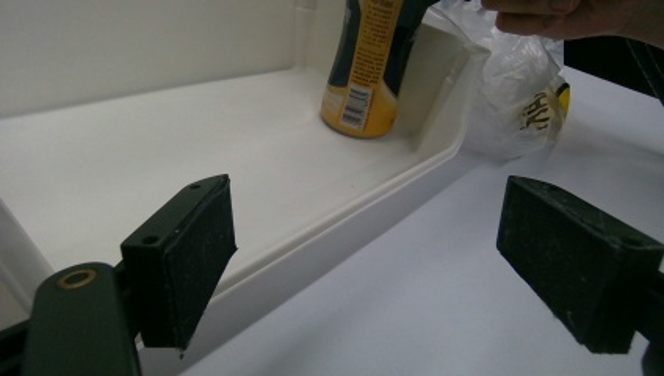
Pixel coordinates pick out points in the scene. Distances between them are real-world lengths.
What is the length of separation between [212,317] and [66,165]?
0.409 feet

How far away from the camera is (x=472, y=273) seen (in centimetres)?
18.3

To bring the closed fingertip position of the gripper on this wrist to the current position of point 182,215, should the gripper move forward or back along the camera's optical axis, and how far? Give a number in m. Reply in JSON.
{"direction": "back", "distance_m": 0.035}

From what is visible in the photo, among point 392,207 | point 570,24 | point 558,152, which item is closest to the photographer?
point 392,207

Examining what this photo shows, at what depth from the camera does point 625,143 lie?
0.343 meters

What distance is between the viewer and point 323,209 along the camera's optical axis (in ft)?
0.646

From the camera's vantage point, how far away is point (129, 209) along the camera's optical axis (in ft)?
0.549

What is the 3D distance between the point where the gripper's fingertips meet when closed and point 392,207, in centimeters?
10.2

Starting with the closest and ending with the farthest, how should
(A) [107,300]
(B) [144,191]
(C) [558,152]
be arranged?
(A) [107,300], (B) [144,191], (C) [558,152]

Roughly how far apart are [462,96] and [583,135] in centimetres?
20.2

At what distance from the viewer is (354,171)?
231 mm

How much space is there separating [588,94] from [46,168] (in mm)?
554

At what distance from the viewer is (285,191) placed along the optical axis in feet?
0.664

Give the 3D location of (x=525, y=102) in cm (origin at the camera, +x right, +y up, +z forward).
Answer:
(15.3, 6.8, 26.7)

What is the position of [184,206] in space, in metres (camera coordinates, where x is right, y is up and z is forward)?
(-0.036, -0.004, 0.082)

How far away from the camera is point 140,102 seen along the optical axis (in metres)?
0.248

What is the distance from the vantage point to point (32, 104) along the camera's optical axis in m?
0.216

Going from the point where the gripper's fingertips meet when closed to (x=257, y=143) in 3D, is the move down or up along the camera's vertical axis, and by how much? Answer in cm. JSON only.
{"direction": "up", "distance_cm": 3.3}

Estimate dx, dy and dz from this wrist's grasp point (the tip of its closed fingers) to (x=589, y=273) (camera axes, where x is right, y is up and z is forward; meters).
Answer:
(0.042, -0.015, -0.043)

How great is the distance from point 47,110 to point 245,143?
0.130 metres

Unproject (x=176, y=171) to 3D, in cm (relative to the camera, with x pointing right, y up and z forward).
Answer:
(-9.1, 1.0, 19.8)

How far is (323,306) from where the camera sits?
0.499 feet

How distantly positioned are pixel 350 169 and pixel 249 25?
16.6 cm

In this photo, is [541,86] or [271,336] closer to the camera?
[271,336]

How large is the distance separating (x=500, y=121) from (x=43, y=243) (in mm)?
287

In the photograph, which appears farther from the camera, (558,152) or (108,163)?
(558,152)

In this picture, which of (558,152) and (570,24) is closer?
(570,24)
